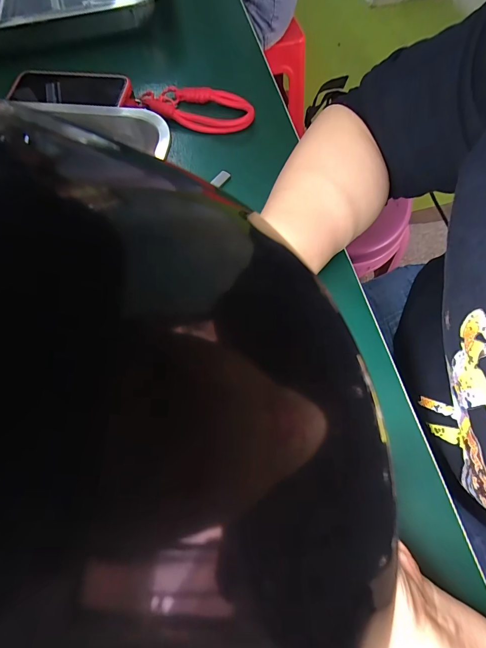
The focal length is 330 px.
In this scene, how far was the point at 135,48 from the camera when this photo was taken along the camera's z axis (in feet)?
1.343

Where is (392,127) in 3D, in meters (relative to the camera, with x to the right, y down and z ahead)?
(0.104, -0.136, 0.228)

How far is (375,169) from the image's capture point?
231mm

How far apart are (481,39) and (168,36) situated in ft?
1.296

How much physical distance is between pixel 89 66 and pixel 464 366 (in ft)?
1.744

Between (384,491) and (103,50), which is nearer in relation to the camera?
(384,491)

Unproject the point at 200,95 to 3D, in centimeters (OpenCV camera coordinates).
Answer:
(-4.5, -24.3, 34.8)

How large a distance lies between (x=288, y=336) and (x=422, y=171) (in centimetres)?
15.8

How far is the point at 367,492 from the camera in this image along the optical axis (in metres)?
0.227

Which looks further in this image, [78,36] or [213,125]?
[78,36]

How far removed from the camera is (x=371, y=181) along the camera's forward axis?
23.1 centimetres

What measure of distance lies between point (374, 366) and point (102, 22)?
0.470 m

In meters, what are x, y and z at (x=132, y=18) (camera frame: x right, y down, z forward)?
(-0.126, -0.349, 0.372)

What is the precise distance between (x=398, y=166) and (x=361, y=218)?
5.1 cm

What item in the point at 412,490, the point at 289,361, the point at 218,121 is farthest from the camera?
the point at 218,121

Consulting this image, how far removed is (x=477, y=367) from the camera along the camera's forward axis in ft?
0.586

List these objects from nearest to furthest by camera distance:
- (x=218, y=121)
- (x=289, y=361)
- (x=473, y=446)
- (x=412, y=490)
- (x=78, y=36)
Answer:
(x=473, y=446) → (x=412, y=490) → (x=289, y=361) → (x=218, y=121) → (x=78, y=36)

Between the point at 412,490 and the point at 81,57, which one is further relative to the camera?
the point at 81,57

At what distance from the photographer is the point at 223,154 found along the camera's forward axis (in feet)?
1.091

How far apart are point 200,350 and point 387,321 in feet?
0.823

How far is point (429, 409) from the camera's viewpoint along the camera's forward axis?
26.9cm

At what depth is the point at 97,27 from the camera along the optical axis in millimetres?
373

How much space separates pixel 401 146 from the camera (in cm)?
23.3
